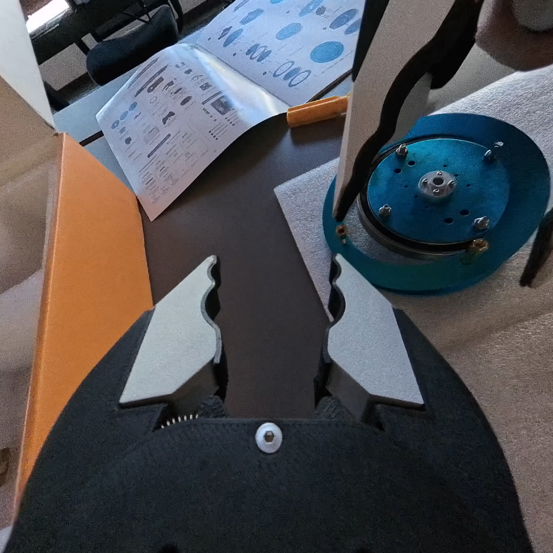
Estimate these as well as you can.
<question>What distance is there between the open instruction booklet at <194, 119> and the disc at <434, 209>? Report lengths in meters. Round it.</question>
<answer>The real-world distance between the open instruction booklet at <194, 119> and the disc at <434, 209> is approximately 0.28m.</answer>
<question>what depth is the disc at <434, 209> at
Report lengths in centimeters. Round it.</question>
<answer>From the viewpoint of this photo, the disc at <434, 209> is 14cm away.</answer>
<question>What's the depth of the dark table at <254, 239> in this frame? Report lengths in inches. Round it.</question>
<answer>Seen from the camera, the dark table at <254, 239> lies at a depth of 8in.</answer>
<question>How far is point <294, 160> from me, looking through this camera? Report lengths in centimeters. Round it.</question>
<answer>The z-distance from the camera to point <294, 160> is 23cm.</answer>
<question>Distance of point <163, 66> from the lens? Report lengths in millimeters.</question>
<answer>Point <163, 66> has a depth from the camera of 346mm.</answer>
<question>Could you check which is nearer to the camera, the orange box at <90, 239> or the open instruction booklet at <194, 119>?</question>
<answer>Comparing the orange box at <90, 239> with the open instruction booklet at <194, 119>, the nearer to the camera is the orange box.</answer>
